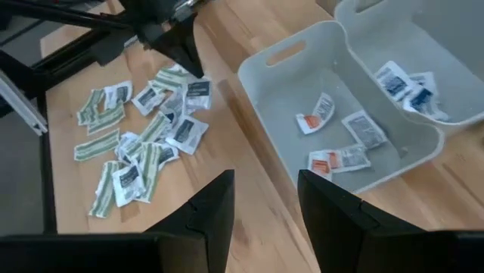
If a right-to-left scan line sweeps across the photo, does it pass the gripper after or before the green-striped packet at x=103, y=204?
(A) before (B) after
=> A
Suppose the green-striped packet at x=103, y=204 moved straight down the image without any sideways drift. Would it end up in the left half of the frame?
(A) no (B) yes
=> B
